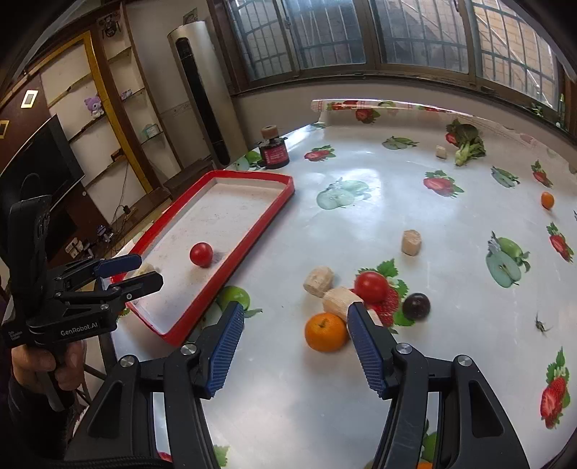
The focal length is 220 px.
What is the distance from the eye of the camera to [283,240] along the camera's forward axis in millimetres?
297

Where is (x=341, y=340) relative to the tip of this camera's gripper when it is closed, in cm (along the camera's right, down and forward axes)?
(3.8, 4.0, 4.2)

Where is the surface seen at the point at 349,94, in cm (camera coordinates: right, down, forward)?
(36.0, -100.9, 116.8)

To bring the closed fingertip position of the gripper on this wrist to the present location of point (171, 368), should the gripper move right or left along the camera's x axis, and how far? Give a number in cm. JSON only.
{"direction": "left", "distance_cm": 4.6}

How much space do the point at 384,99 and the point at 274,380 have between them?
145.7cm

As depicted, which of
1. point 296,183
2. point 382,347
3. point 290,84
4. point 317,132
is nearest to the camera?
point 382,347

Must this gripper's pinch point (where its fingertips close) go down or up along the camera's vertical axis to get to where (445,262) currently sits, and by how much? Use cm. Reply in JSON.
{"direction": "up", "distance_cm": 2.1}

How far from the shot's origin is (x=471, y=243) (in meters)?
0.218

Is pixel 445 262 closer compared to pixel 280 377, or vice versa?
pixel 280 377

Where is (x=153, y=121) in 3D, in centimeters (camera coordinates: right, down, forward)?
(-130.1, -117.8, 150.4)

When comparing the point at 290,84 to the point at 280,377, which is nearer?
the point at 280,377

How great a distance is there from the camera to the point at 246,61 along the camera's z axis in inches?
61.47

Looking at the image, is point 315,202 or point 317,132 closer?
point 315,202

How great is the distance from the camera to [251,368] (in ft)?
0.609

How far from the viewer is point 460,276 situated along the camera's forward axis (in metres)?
0.196

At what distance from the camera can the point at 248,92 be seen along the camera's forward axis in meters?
1.659

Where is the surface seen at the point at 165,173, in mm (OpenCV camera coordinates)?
(-1285, -747, 1861)

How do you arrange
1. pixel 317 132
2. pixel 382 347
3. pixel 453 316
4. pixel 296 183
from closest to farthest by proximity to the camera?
pixel 382 347, pixel 453 316, pixel 296 183, pixel 317 132

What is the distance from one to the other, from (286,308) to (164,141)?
7.171 feet

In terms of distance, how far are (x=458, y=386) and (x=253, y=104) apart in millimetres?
2222

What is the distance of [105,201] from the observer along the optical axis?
1486 millimetres

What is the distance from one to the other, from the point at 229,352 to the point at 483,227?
337 millimetres

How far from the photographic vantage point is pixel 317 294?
0.221m

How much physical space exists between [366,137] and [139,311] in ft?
1.969

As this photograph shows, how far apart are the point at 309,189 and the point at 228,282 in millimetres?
206

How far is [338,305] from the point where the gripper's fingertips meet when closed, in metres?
0.068

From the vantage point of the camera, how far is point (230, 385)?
176 mm
